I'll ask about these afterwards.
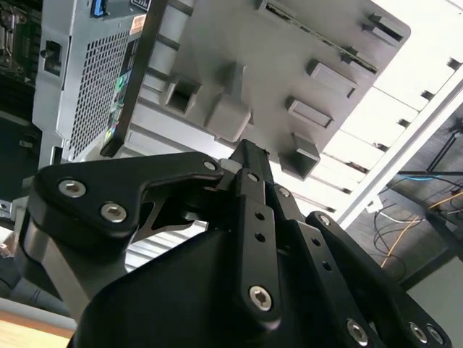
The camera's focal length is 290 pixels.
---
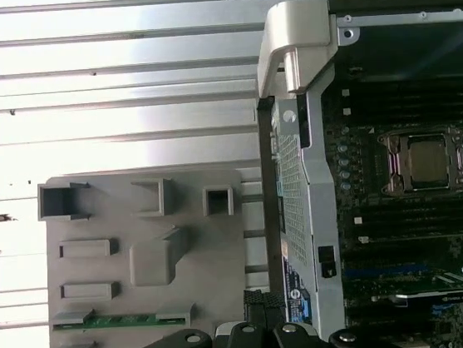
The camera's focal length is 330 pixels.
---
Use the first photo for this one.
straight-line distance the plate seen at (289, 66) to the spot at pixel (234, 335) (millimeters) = 312
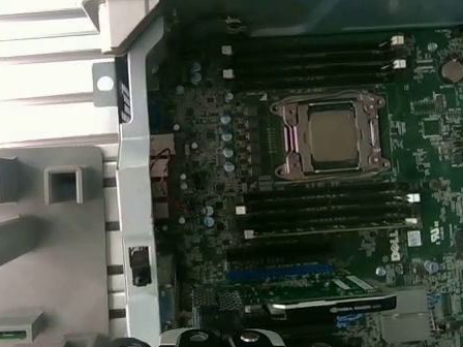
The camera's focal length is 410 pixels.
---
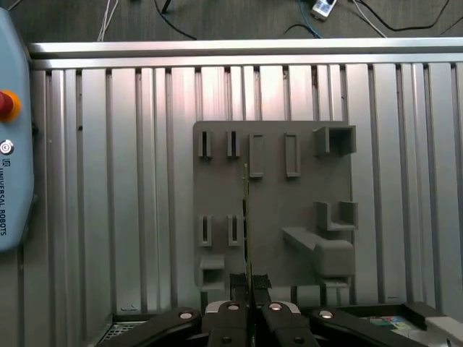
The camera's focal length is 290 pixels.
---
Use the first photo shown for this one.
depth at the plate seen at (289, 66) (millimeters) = 325
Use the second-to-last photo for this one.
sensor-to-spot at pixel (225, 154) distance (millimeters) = 350
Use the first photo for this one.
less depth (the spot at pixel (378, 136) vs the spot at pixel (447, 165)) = spot at pixel (378, 136)
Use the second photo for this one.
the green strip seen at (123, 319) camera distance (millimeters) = 353
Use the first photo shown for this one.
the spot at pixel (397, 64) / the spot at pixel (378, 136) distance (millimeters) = 90
